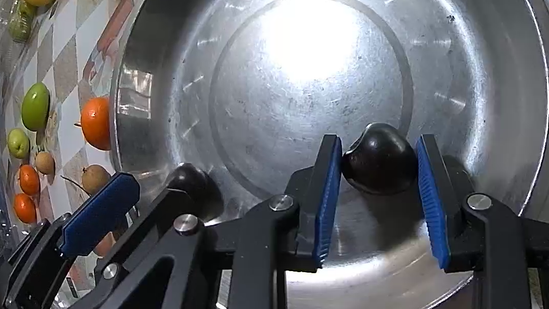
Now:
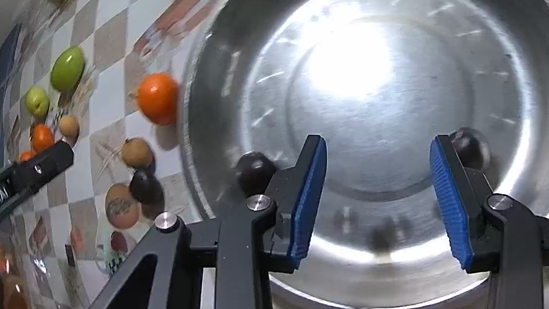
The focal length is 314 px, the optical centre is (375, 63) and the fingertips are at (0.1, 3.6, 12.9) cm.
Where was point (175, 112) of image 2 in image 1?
[109, 136]
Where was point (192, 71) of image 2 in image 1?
[116, 91]
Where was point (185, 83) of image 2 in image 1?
[112, 104]
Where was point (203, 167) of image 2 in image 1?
[139, 189]
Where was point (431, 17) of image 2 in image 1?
out of view
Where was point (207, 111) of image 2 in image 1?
[138, 130]
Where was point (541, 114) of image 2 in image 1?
[496, 87]
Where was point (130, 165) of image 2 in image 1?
[89, 194]
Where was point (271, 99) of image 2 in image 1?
[196, 107]
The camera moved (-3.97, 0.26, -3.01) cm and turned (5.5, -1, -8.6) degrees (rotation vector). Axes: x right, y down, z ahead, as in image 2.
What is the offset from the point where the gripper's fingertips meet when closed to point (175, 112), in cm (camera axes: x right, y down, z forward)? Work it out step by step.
In image 1: (109, 136)
Lens distortion: too large to triangulate
Estimated depth ≈ 18.3 cm
Right of the camera ≈ -13.7 cm
Down from the camera ≈ 3.4 cm
From the fingertips = (right, down, depth) - fingertips = (-13.7, 3.4, 18.3) - (0.1, 3.6, 12.9) = (-13.8, -0.2, 5.4) cm
Would closing now pinch that exact spot? no
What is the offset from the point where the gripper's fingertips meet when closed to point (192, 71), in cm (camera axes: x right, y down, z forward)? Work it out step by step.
In image 1: (116, 91)
Lens distortion: too large to triangulate
Estimated depth ≈ 17.2 cm
Right of the camera ≈ -11.4 cm
Down from the camera ≈ 0.6 cm
From the fingertips = (right, down, depth) - fingertips = (-11.4, 0.6, 17.2) - (0.1, 3.6, 12.9) = (-11.5, -3.0, 4.3) cm
Would closing now pinch that exact spot? no
